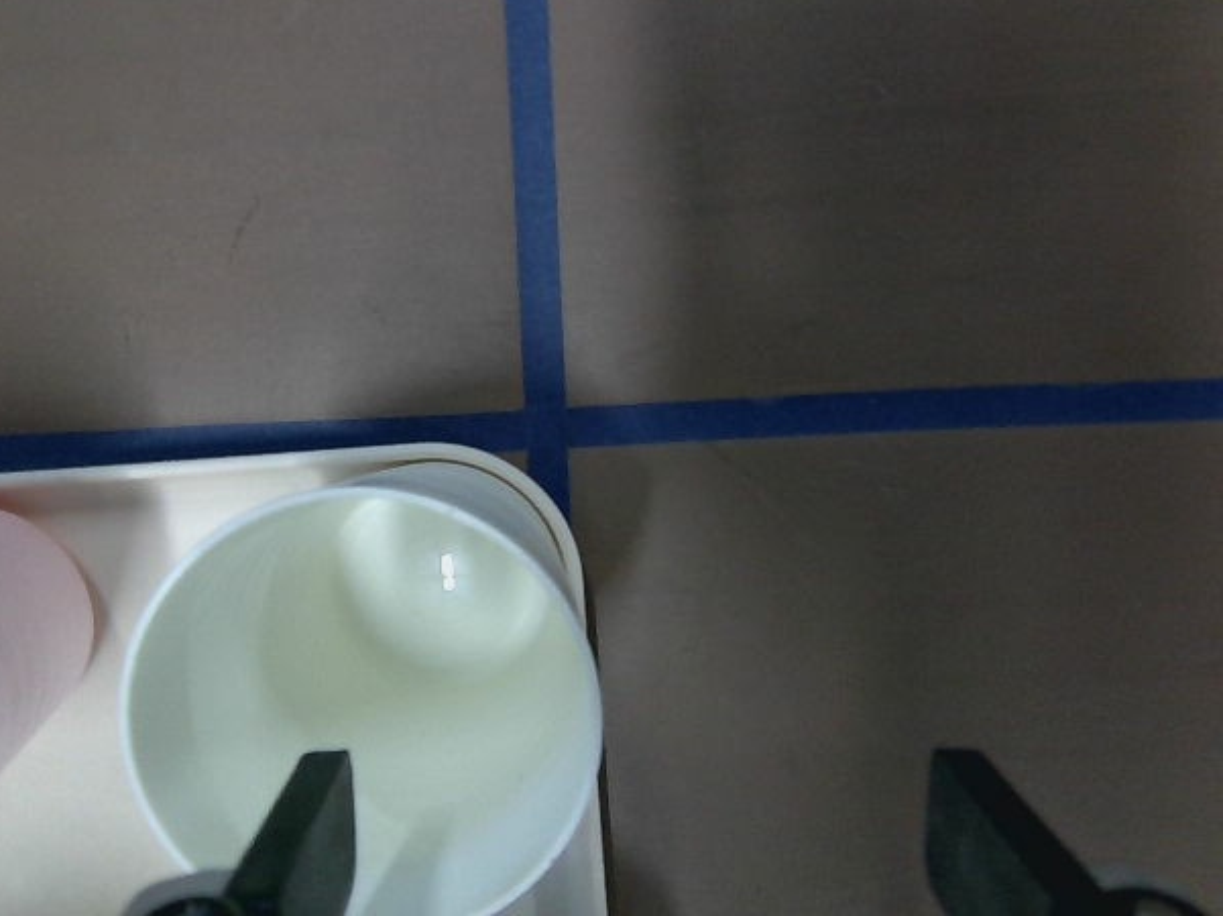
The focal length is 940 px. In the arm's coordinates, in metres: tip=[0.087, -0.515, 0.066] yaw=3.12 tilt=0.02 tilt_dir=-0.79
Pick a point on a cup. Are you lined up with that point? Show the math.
Cup: at (383, 615)
Going straight down, the gripper lands at: (633, 633)
Error right in the picture: about -0.061 m
Error up in the picture: about 0.006 m
Picture right, in the arm's axes = (cos(yaw), sin(yaw)) = (cos(3.12), sin(3.12)) = (-1.000, 0.022)
Picture up, in the arm's axes = (-sin(yaw), cos(yaw)) = (-0.022, -1.000)
Move = error right * picture right + error up * picture up = -0.061 * (-1.000, 0.022) + 0.006 * (-0.022, -1.000) = (0.061, -0.007) m
Target = tip + move = (0.087, -0.515) + (0.061, -0.007) = (0.148, -0.522) m
Distance to move = sqrt(0.061^2 + (-0.007)^2) = 0.061 m
Lined up (within 0.02 m)? 0.061 >= 0.02, so no
